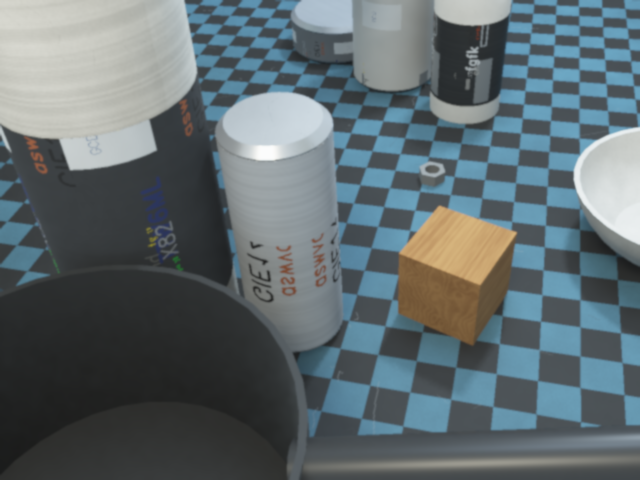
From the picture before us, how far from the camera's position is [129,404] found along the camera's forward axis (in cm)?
37.1

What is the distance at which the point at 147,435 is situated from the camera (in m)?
0.36

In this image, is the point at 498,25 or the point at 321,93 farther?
the point at 321,93

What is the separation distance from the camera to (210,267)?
35.9 cm

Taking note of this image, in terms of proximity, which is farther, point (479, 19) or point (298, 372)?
point (479, 19)

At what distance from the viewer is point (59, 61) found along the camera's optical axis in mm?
262

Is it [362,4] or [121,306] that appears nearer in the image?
[121,306]

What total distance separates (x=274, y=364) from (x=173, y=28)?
13.9 centimetres

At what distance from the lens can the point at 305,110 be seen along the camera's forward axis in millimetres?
328

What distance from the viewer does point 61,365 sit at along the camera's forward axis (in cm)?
34.1

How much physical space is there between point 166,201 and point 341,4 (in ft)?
1.29

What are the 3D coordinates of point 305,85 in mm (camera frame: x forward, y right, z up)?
(613, -12, 130)

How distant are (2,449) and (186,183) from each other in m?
0.15

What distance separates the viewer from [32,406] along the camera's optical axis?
0.34m

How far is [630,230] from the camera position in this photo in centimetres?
44.8

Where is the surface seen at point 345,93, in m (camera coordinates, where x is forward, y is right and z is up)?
(0.600, 0.021, 0.121)

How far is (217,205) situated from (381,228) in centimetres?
14.6
